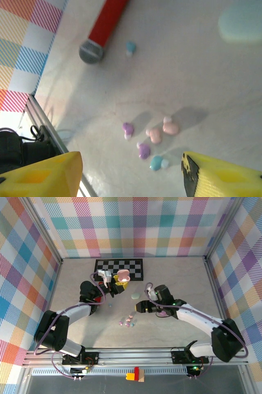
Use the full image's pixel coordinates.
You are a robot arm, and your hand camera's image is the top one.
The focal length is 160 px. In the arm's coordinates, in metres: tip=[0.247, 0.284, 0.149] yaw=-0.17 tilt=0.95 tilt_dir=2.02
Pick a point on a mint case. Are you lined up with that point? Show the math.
Mint case: pixel (241, 24)
Going straight down, the gripper lands at: (202, 150)
Offset right in the image ≈ 0.063 m
Offset up in the image ≈ 0.128 m
Image right, in the arm's axes = (cos(yaw), sin(yaw)) = (cos(-0.17), sin(-0.17)) = (0.986, -0.169)
Image up, in the arm's axes = (-sin(yaw), cos(yaw)) = (0.169, 0.986)
Move = offset right × image right + offset up × image up = 0.063 × (0.986, -0.169) + 0.128 × (0.169, 0.986) = (0.084, 0.116) m
Goal = tip + move = (0.247, 0.284) + (0.084, 0.116) = (0.331, 0.400) m
Length of the move = √(0.084² + 0.116²) = 0.143 m
Lined up (within 0.02 m)? 0.143 ≥ 0.02, so no
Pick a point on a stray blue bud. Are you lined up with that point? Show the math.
Stray blue bud: pixel (130, 46)
Going straight down, the gripper lands at: (202, 150)
Offset right in the image ≈ -0.100 m
Offset up in the image ≈ 0.178 m
Image right, in the arm's axes = (cos(yaw), sin(yaw)) = (cos(-0.17), sin(-0.17)) = (0.986, -0.169)
Image up, in the arm's axes = (-sin(yaw), cos(yaw)) = (0.169, 0.986)
Move = offset right × image right + offset up × image up = -0.100 × (0.986, -0.169) + 0.178 × (0.169, 0.986) = (-0.069, 0.192) m
Goal = tip + move = (0.247, 0.284) + (-0.069, 0.192) = (0.178, 0.476) m
Length of the move = √((-0.069)² + 0.192²) = 0.204 m
Lined up (within 0.02 m)? 0.204 ≥ 0.02, so no
